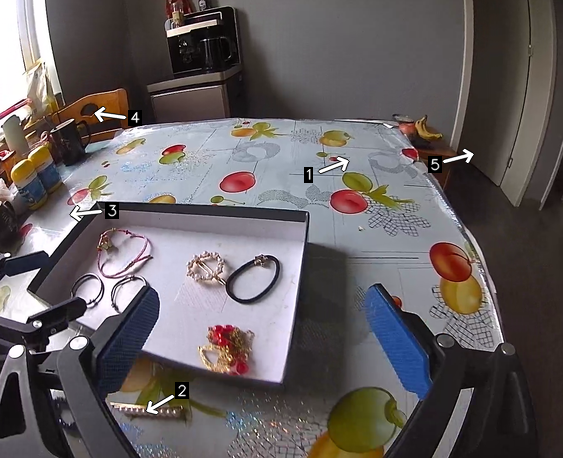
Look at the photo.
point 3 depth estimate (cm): 35
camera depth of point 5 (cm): 179
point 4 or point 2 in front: point 2
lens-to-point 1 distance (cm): 42
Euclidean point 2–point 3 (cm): 38
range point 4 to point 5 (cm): 266
